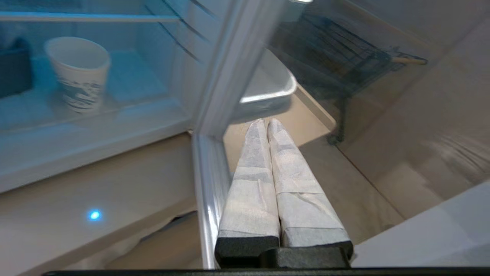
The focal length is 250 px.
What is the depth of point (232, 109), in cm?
43.2
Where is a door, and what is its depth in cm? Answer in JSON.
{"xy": [230, 69], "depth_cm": 37.8}
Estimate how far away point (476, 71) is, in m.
1.270
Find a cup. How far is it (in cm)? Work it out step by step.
Pixel: (78, 72)
Endpoints: (58, 80), (110, 60)
Apparent size = √((110 − 58)² + (80 − 60)²) = 56 px
Actual size ≈ 8.0 cm
Depth = focal length × actual size ÷ apparent size = 250 × 8.0 ÷ 56 = 35.7 cm
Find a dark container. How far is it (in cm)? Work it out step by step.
Pixel: (14, 72)
Endpoints: (16, 40), (16, 94)
Apparent size = 94 − 40 = 54 px
Actual size ≈ 8.4 cm
Depth = focal length × actual size ÷ apparent size = 250 × 8.4 ÷ 54 = 38.9 cm
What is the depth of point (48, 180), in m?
0.384
